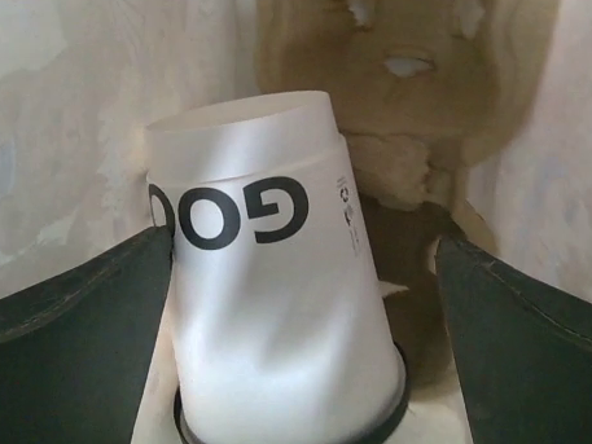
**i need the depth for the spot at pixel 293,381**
14.8 cm

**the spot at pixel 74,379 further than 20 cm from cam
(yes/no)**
no

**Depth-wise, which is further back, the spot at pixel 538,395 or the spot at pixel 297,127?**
the spot at pixel 297,127

